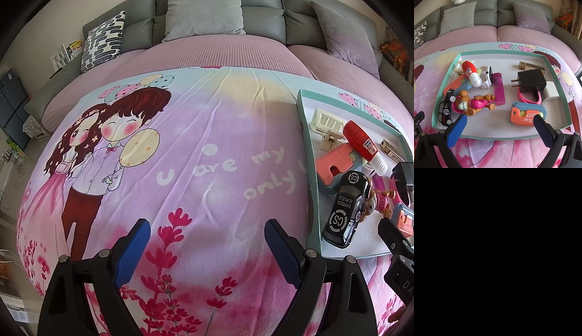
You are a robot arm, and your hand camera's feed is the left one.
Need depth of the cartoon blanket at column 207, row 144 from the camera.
0.191 m

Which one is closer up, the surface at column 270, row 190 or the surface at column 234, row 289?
The surface at column 234, row 289

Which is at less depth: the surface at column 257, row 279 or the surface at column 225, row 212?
The surface at column 257, row 279

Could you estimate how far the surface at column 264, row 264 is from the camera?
0.119 m

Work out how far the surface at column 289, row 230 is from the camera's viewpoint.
0.131 m

